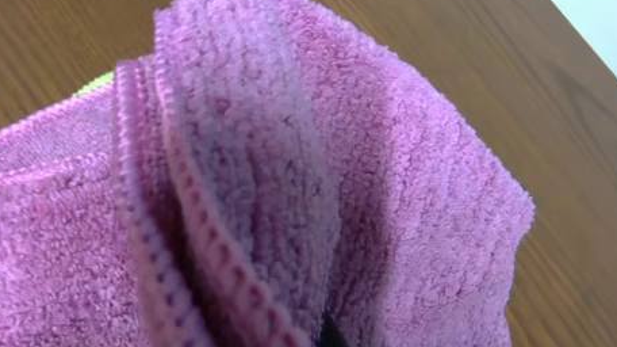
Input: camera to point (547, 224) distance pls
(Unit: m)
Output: 0.315 m
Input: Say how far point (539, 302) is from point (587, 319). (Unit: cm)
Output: 4.6 cm
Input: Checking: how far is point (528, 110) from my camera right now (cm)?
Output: 36.2 cm
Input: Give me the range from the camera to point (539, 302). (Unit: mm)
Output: 279 mm
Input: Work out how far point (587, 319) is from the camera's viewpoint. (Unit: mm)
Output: 298 mm
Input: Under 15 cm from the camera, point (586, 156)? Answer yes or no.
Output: no
